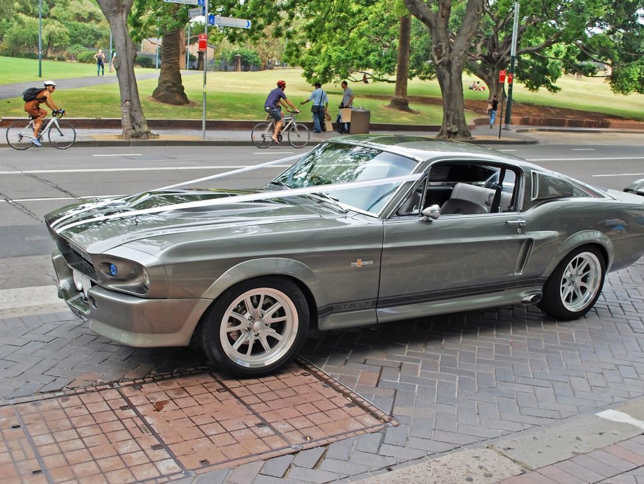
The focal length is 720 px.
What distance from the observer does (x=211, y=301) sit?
15.0 ft

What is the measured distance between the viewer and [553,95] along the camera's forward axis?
5933 cm

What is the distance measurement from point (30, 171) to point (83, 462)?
1154cm

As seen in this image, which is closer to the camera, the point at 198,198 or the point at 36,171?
the point at 198,198

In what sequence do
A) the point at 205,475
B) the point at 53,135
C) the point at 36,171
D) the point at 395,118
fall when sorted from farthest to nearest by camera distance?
the point at 395,118 > the point at 53,135 > the point at 36,171 > the point at 205,475

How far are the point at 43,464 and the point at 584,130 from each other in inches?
1576

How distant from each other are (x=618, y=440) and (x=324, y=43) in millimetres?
26863

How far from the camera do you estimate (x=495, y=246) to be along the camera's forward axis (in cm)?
575

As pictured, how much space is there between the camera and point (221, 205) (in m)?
5.40

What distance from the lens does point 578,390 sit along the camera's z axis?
197 inches

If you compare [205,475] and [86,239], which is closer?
[205,475]

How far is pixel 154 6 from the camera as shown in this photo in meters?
24.7

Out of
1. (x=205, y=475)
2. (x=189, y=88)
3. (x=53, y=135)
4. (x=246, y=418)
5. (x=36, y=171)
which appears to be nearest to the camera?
(x=205, y=475)

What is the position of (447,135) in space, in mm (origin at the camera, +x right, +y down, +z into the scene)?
(4579, -3884, 26273)

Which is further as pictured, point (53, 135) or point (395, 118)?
point (395, 118)

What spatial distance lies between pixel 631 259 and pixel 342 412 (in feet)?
12.2

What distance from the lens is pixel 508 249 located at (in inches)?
230

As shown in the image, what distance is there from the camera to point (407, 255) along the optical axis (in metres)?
5.30

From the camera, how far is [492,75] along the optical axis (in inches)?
1578

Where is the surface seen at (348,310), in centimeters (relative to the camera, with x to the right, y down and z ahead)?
(19, 49, 515)

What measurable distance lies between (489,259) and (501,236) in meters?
0.23

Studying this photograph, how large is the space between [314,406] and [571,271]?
3.05 meters

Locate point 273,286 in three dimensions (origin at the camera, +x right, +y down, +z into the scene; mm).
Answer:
(-317, 294, 4764)
